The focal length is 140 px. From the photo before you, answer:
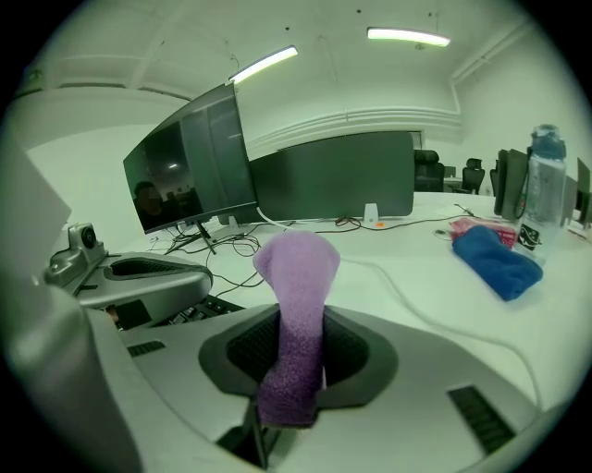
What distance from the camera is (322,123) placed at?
244.6 cm

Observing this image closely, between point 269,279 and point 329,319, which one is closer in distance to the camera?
point 329,319

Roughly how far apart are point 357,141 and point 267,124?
12.002ft

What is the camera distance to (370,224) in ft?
1.260

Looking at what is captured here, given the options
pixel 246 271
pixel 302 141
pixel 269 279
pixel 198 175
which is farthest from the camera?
pixel 302 141

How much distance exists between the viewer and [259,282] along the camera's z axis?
0.230 metres

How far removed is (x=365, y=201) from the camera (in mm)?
382

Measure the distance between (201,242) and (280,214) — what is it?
0.340m

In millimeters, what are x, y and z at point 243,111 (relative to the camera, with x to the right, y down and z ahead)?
(-1471, -3366, 2839)

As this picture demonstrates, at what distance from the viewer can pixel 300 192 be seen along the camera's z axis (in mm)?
440

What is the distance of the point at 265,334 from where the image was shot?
0.074 m

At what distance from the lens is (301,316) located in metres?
0.084

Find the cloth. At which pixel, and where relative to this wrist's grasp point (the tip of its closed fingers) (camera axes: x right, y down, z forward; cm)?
[297,277], offset (0.6, -2.4, -0.8)

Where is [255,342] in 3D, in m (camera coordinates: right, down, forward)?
(-0.024, 0.058, 0.064)

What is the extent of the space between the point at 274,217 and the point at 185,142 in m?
0.391

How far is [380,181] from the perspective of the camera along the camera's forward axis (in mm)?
340

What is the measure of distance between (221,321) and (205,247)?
0.472m

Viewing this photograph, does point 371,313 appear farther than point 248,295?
No
